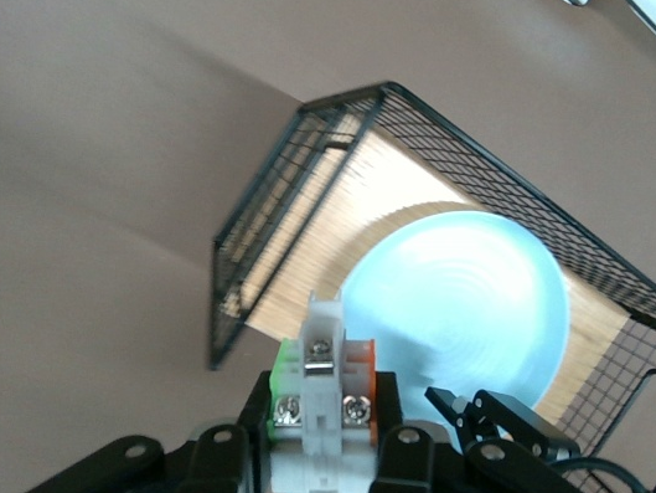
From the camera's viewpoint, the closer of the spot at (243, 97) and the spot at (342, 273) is the spot at (342, 273).
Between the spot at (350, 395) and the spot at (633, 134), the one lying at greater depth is the spot at (633, 134).
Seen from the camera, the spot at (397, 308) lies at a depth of 33 cm.
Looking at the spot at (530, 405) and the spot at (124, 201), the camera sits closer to the spot at (530, 405).
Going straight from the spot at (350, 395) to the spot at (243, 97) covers 36 cm.
